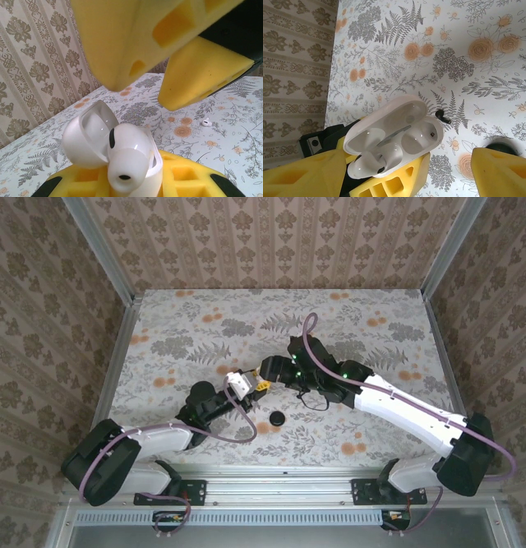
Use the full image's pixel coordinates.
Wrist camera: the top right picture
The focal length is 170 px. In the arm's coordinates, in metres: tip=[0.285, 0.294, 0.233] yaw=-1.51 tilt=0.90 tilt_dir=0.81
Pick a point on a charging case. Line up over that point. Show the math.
Charging case: at (396, 133)
Where the gripper would land: (430, 150)
Gap right in the picture ≈ -0.017 m
Gap up in the picture ≈ 0.012 m
Picture right, in the arm's axes = (cos(yaw), sin(yaw)) = (cos(-1.51), sin(-1.51)) = (0.061, -0.998)
Picture up, in the arm's axes = (-sin(yaw), cos(yaw)) = (0.998, 0.061)
Move = gap right × picture right + gap up × picture up = -0.017 × (0.061, -0.998) + 0.012 × (0.998, 0.061) = (0.011, 0.018) m
Goal = tip + move = (0.285, 0.294) + (0.011, 0.018) = (0.296, 0.312) m
Length of the move = √(0.011² + 0.018²) = 0.021 m
Lined up before moving (within 0.02 m)? 0.021 ≥ 0.02, so no
